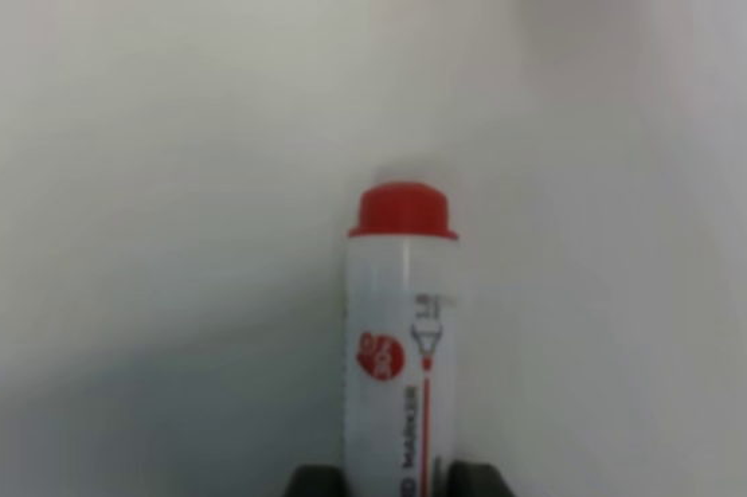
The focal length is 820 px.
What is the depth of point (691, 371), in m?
0.126
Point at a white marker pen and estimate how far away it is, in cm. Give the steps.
Position in the image: (395, 390)
Edges: (344, 412), (453, 414)
Apparent size = √((453 - 344)² + (414 - 412)²) = 109 px
Real size ≈ 1.5 cm
Distance = focal length · real size / apparent size = 820 · 1.5 / 109 = 11.3 cm
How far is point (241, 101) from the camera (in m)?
0.121
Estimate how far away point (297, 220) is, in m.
0.122
